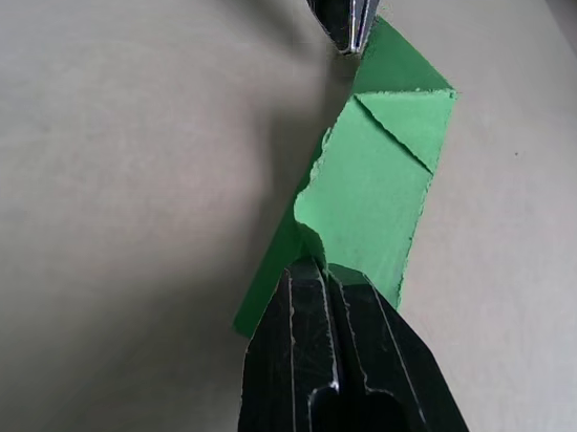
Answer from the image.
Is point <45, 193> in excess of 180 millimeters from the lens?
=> no
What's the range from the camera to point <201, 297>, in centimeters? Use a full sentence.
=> The estimated depth of point <201, 297> from the camera is 9.3 centimeters.
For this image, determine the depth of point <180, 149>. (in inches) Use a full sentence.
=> The camera is separated from point <180, 149> by 4.4 inches.
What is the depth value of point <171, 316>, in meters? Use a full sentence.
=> The estimated depth of point <171, 316> from the camera is 0.089 meters.
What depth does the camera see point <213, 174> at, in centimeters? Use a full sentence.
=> Measured from the camera, point <213, 174> is 11.1 centimeters away.
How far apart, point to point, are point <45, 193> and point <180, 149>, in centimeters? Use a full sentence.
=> Going straight from point <45, 193> to point <180, 149> covers 3.5 centimeters.
